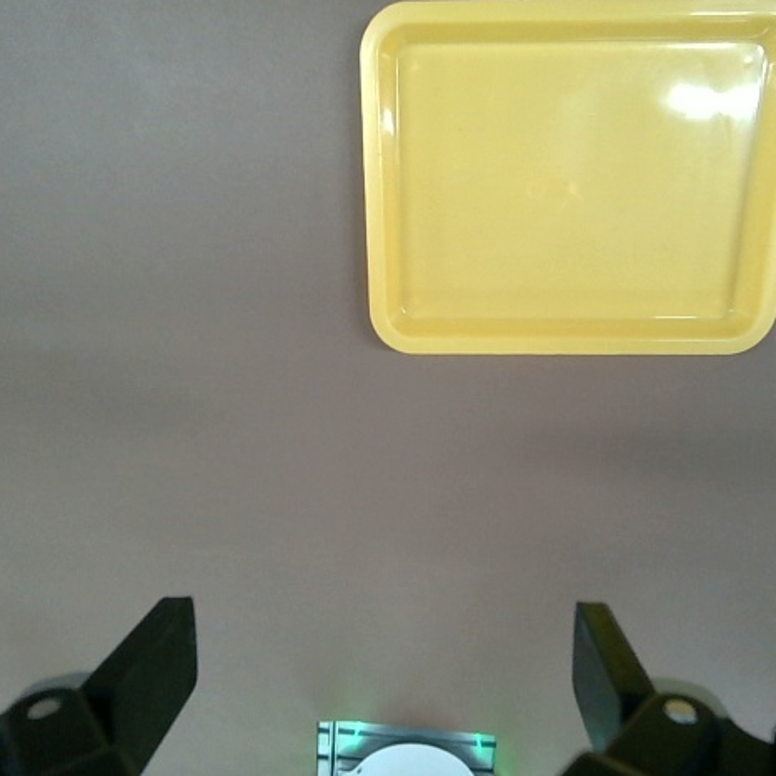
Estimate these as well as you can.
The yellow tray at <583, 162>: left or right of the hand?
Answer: Right
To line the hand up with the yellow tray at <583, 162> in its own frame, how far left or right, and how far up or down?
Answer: Right 13.5 cm; up 19.3 cm
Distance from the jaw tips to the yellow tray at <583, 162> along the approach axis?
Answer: 37.6 cm
